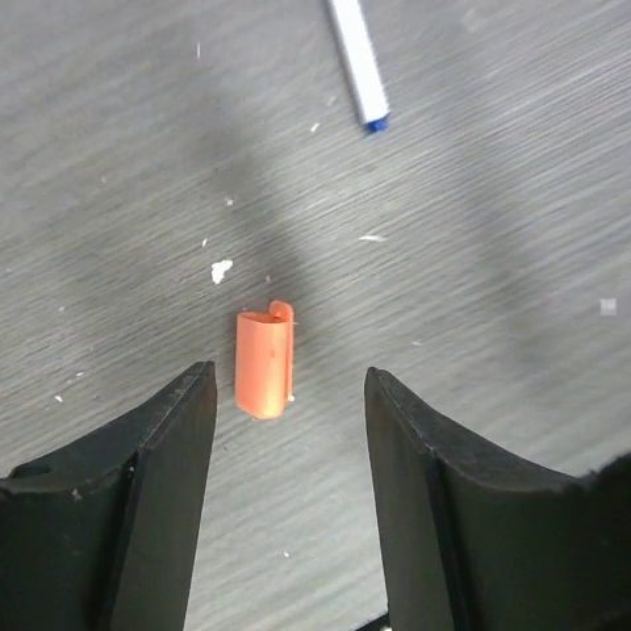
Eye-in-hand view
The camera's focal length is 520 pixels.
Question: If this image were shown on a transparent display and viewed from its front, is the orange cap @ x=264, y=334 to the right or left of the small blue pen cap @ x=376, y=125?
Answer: Left.

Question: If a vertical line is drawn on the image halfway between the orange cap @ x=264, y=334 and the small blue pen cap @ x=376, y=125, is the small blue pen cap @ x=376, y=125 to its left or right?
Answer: Right.

